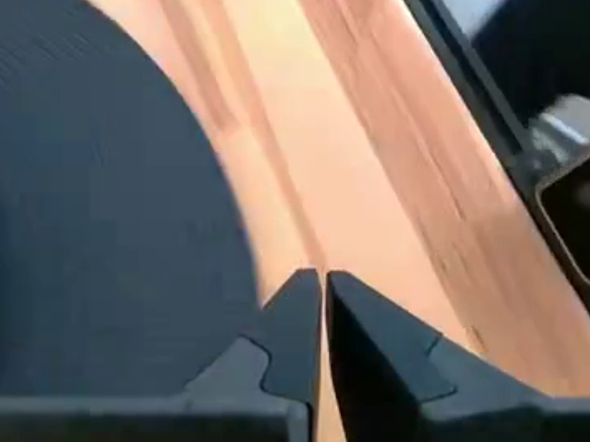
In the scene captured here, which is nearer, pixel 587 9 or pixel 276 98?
pixel 276 98

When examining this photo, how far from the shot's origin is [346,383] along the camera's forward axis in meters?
0.088

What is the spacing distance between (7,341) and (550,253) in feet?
0.678

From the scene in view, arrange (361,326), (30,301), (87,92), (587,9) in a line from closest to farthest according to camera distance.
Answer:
(361,326)
(30,301)
(87,92)
(587,9)

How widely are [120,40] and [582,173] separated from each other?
196 millimetres

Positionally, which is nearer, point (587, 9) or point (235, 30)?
point (235, 30)

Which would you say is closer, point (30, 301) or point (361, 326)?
point (361, 326)

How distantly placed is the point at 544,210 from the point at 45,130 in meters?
0.203

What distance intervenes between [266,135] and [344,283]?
13.9cm

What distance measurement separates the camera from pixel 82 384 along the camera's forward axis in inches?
6.64

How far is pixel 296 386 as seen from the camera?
0.062 m

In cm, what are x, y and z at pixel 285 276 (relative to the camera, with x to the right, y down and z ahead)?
(-0.4, 2.1, 20.1)

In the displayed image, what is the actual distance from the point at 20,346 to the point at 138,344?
0.121 ft

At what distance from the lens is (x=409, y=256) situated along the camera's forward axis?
8.43 inches

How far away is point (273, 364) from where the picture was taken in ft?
0.219

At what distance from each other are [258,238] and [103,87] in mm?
91

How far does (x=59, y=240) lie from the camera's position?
0.619 ft

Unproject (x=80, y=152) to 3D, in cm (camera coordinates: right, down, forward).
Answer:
(-8.3, -2.7, 20.5)

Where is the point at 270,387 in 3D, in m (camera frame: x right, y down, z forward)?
(-0.003, 0.019, 0.061)

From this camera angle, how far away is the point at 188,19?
246mm

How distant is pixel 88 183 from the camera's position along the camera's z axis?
0.200 m

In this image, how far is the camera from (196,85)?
0.757ft

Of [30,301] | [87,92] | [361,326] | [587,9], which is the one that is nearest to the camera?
[361,326]
